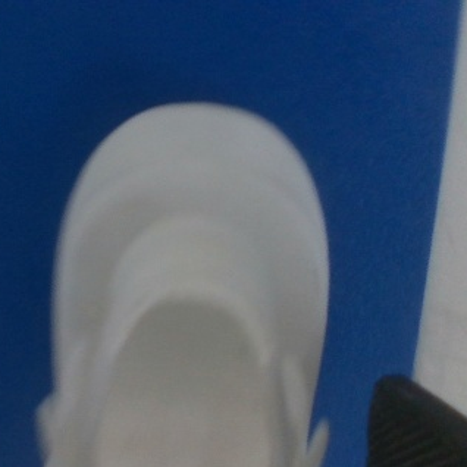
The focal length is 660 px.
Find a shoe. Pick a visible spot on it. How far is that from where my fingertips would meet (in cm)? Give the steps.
Where the fingertips would meet: at (170, 427), depth ~ 11.9 cm
Shoe: at (193, 263), depth ~ 14.2 cm
Forward = object depth - fingertip depth = 14.2 - 11.9 = 2.3 cm
Right of the fingertips ~ 0.6 cm
Down from the fingertips ~ -2.9 cm
Straight-line distance = sqrt(forward**2 + right**2 + down**2) = sqrt(2.3**2 + 0.6**2 + (-2.9)**2) = 3.7 cm
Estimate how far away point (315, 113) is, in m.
0.133
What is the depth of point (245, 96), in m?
0.133
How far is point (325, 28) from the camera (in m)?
0.127
